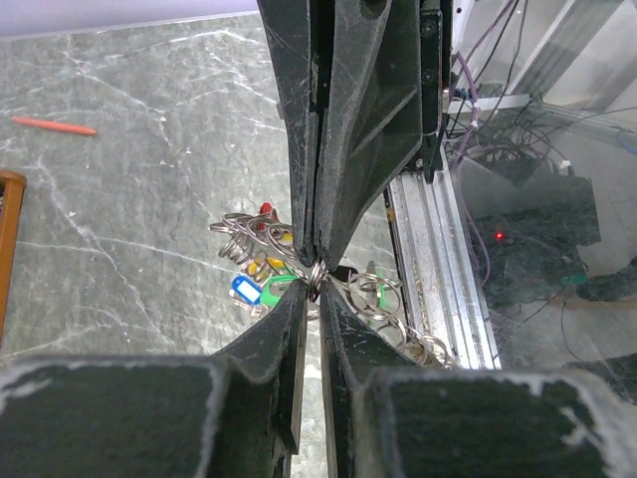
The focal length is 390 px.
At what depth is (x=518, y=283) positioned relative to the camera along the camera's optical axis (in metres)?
0.527

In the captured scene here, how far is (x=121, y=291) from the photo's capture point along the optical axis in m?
0.523

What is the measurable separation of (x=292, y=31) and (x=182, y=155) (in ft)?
1.664

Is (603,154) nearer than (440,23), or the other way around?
(440,23)

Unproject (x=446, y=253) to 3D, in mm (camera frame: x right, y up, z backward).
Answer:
(175, -16, -530)

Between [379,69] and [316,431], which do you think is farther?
[316,431]

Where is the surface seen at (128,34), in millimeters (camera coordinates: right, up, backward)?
(-324, 356, -662)

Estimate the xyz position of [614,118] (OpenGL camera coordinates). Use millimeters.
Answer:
(494, 205, -641)

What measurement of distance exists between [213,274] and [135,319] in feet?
0.380

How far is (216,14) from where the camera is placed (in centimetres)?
68.0

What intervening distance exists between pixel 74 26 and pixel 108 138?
0.906ft

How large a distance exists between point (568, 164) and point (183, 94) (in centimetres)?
62.0

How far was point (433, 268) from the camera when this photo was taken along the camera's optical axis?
20.64 inches

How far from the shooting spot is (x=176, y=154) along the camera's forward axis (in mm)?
586

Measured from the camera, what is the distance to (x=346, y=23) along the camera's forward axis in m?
0.116

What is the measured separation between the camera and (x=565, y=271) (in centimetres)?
53.4

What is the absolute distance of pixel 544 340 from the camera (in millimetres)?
504

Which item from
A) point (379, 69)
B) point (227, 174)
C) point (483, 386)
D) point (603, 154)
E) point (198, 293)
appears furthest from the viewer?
point (603, 154)

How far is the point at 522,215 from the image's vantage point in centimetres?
56.2

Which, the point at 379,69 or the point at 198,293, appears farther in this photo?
the point at 198,293

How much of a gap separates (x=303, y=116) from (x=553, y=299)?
526 mm

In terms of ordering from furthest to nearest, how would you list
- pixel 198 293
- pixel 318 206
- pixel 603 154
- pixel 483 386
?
pixel 603 154
pixel 198 293
pixel 318 206
pixel 483 386

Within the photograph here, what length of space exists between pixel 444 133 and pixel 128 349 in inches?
21.28
